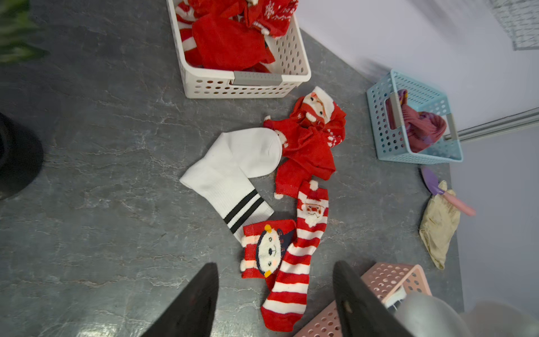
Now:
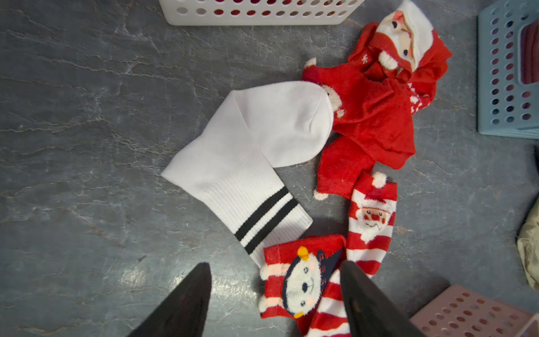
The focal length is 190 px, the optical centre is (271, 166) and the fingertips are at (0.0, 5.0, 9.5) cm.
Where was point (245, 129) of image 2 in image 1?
[230, 154]
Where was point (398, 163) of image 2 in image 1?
[325, 176]
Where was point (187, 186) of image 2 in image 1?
[195, 187]
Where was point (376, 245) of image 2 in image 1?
[317, 229]
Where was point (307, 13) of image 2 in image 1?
[264, 93]
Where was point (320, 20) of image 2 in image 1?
[271, 96]
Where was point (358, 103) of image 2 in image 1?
[296, 139]
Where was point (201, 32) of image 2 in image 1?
[204, 101]
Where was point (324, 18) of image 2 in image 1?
[274, 95]
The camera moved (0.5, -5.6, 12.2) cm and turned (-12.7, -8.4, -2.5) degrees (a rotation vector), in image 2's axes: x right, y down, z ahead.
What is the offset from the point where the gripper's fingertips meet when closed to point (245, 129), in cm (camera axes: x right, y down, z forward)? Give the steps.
Same point in image 1: (230, 154)
Lens distortion: small
Corrected for the turn = (230, 154) rotated by (12.7, 8.4, 2.5) degrees = (259, 110)
Shift in y = 110 - 129 = -19 px
Pixels from centre = 110 - 166 = -56 px
Depth = (focal length * move down - pixels from centre * move ahead) / shift = (190 * (-5.6) - (-56) * 12.2) / (-19) = (-1064 - (-683.2)) / (-19) = -380.8 / (-19) = 20.0 cm
Right of the camera: about -2.7 cm
Down from the camera: about -3.6 cm
From the fingertips = (right, down, depth) - fingertips = (-2.7, -3.6, 20.0) - (0.0, 5.0, 9.5) = (-2.7, -8.6, 10.5) cm
Between the fingers? no
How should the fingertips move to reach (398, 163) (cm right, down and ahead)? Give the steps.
Same point in image 1: (325, 176)
Lens distortion: small
Corrected for the turn = (325, 176) rotated by (12.7, 8.4, 2.5) degrees = (358, 136)
Shift in x = 358 - 398 = -40 px
Pixels from centre = 358 - 271 = 87 px
Depth = (focal length * move right - pixels from centre * move ahead) / shift = (190 * 0.5 - 87 * 12.2) / (-40) = (95 - 1061.4) / (-40) = -966.4 / (-40) = 24.2 cm
Right of the camera = (x - centre x) * depth / focal length = (398 - 271) * 24.2 / 190 = 16.2 cm
Down from the camera = (y - centre y) * depth / focal length = (163 - 166) * 24.2 / 190 = -0.4 cm
From the fingertips = (right, down, depth) - fingertips = (16.2, -0.4, 24.2) - (0.0, 5.0, 9.5) = (16.2, -5.4, 14.7) cm
Between the fingers? no
